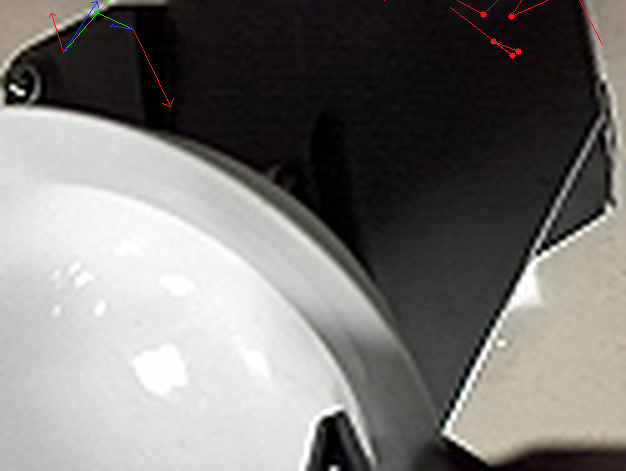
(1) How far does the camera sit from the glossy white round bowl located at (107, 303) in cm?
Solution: Approximately 15.2 centimeters
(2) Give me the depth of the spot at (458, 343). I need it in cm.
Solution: Approximately 36.1 centimeters
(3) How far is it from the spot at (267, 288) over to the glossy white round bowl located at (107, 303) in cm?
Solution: Approximately 5.8 centimeters
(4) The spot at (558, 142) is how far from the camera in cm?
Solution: Approximately 34.6 centimeters
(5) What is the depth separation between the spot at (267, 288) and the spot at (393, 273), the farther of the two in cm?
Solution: Approximately 24.7 centimeters
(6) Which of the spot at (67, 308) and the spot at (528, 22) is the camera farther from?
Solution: The spot at (528, 22)
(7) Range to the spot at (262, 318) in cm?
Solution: Approximately 14.2 centimeters
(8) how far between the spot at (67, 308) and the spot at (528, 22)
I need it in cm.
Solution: Approximately 37.4 centimeters
